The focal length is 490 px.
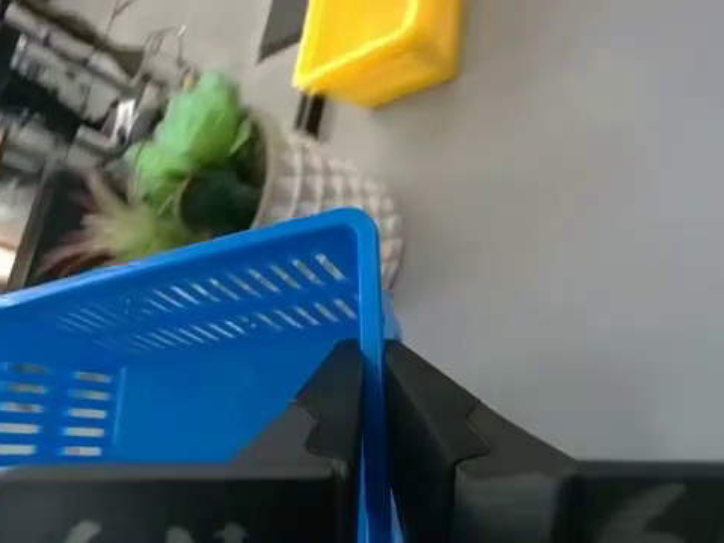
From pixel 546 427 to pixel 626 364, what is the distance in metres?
0.056

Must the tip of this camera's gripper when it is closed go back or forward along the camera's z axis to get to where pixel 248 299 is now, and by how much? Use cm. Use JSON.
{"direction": "forward", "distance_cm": 4.7}

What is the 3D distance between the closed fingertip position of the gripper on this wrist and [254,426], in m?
0.084

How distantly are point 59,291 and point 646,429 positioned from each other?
27.5cm

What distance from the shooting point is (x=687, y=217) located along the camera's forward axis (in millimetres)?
278

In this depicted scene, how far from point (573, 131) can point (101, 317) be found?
0.309 metres

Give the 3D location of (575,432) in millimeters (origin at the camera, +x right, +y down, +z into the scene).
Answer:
(117, 88, 276)

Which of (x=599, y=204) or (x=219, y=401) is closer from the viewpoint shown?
(x=219, y=401)

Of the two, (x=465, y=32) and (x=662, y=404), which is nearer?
(x=662, y=404)

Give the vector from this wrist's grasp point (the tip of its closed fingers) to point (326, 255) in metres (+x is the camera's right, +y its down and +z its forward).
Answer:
(-0.012, -0.024, 0.022)

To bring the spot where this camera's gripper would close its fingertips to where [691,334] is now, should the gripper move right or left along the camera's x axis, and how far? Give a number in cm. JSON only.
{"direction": "right", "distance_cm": 16.5}

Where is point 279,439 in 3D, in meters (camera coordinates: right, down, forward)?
(-0.011, 0.022, 0.062)

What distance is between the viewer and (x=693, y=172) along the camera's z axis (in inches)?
11.20

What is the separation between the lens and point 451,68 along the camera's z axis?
1.366ft

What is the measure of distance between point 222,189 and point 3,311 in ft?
0.511

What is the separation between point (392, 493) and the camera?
89mm

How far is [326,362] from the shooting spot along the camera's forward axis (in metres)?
0.092

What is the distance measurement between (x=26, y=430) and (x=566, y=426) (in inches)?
10.38

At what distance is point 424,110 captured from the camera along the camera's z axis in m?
0.432

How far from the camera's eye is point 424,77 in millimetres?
423

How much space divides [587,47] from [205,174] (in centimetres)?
27.7

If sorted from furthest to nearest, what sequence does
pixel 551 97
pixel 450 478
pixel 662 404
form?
pixel 551 97 > pixel 662 404 > pixel 450 478

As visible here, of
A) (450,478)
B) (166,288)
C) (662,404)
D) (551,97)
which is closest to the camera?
(450,478)

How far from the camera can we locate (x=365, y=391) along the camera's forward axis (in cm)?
9.4

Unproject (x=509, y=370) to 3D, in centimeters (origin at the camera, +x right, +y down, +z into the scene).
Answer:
(9.1, 6.2, 31.1)

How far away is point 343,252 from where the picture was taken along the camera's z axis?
0.129 meters

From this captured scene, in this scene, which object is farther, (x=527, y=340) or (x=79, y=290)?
(x=527, y=340)
